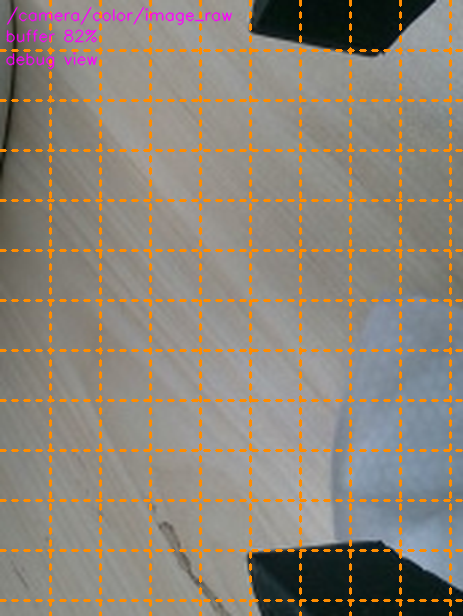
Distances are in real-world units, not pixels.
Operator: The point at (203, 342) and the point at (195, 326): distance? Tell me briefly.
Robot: Looks like 0.2 inches.
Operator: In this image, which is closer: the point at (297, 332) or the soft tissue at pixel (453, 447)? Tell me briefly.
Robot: The soft tissue at pixel (453, 447) is closest.
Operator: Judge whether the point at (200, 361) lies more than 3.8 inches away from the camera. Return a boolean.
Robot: true
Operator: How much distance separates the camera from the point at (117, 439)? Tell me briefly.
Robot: Looks like 7.8 inches.
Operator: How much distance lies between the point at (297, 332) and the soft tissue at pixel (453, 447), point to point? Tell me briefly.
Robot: The distance is about 2.1 inches.
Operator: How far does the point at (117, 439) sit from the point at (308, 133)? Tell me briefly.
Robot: Roughly 4.6 inches.
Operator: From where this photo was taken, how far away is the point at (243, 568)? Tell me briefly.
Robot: About 6.8 inches from the camera.
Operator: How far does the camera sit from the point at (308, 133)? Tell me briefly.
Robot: Depth: 6.3 inches.
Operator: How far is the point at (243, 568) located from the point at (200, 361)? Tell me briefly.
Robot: Around 2.5 inches, point to point.
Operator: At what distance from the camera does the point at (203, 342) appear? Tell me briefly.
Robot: Close to 7.0 inches.
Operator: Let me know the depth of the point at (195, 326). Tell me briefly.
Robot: The camera is 7.1 inches from the point at (195, 326).
